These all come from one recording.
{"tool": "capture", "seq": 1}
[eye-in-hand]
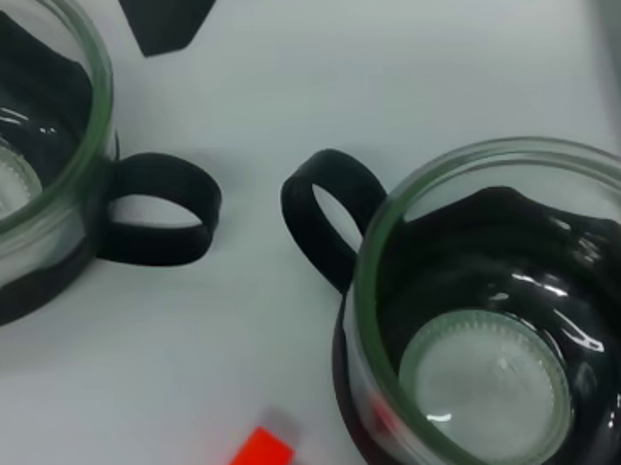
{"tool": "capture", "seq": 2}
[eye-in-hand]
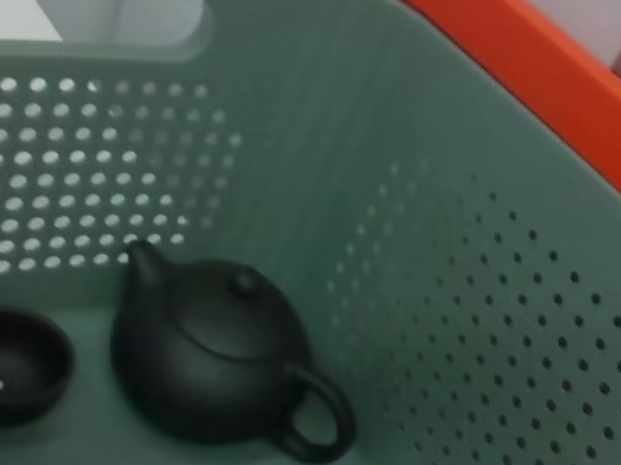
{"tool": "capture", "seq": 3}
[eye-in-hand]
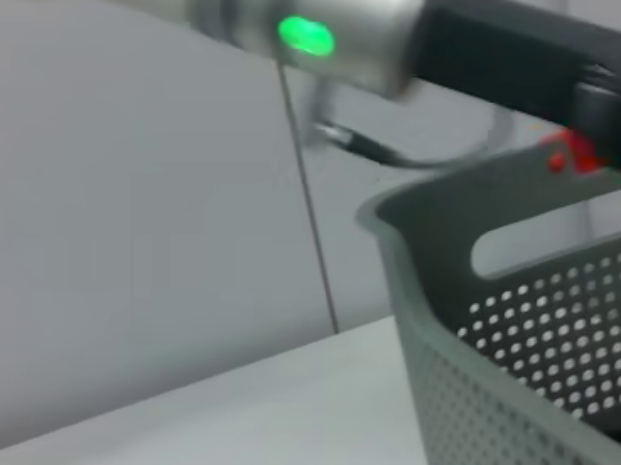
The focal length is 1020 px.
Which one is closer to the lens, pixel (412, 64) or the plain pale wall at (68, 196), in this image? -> pixel (412, 64)
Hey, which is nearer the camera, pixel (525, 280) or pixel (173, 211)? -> pixel (525, 280)
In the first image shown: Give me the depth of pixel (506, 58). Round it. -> 28 centimetres
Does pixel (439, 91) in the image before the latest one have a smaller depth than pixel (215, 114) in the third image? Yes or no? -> yes
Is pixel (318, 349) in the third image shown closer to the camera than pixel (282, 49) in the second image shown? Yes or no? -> no
